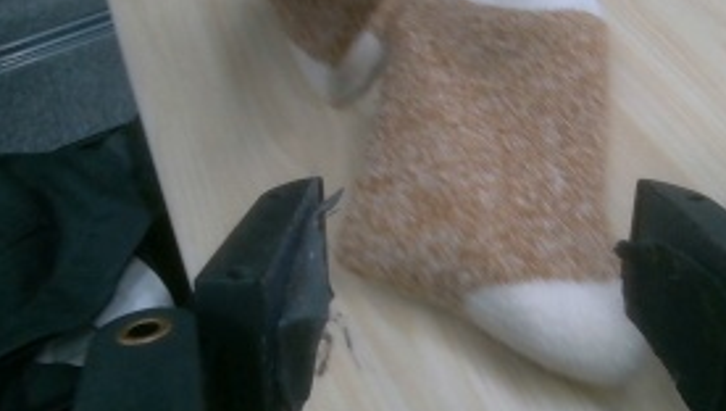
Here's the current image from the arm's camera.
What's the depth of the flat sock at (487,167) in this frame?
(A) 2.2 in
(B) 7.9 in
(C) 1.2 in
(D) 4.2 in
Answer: B
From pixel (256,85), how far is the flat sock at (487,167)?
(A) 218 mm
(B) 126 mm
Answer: B
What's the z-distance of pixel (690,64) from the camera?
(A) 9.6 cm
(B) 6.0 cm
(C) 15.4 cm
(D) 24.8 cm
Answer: D
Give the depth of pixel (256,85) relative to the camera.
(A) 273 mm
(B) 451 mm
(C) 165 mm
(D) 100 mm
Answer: A
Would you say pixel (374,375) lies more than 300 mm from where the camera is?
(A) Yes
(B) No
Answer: B
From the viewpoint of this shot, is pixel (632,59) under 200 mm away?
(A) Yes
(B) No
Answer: B
